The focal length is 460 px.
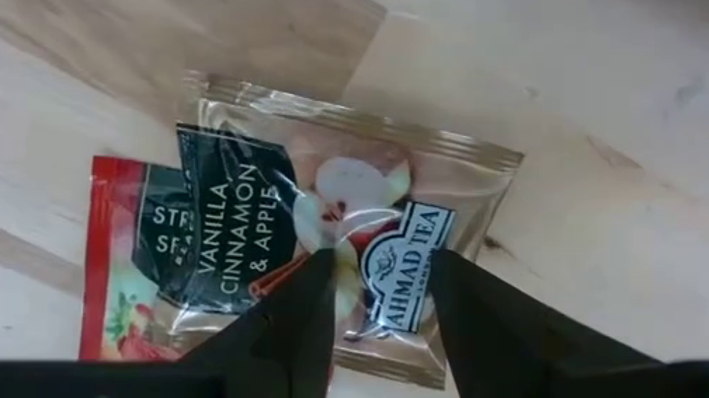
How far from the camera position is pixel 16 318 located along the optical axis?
9.0 cm

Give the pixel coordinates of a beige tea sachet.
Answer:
[354,226]

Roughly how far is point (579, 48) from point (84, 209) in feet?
0.304

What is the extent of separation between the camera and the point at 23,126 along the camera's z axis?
0.077 meters

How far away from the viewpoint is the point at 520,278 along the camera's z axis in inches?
3.66

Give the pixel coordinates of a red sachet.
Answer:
[121,269]

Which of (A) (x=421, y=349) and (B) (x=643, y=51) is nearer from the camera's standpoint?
(B) (x=643, y=51)

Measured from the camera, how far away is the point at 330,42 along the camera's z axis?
7.5cm

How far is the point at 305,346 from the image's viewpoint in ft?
0.224

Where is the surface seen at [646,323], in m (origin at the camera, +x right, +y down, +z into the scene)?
(0.062, 0.026, 0.098)

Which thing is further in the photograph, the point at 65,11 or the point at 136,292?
the point at 136,292

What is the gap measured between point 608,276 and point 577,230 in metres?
0.013

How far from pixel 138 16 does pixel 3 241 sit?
51mm

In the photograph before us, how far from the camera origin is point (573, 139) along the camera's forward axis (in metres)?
0.083

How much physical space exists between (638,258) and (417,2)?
0.218ft

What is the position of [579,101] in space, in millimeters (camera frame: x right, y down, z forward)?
(39, -17, 80)

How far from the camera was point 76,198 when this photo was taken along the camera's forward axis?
82 millimetres

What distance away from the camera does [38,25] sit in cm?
7.1
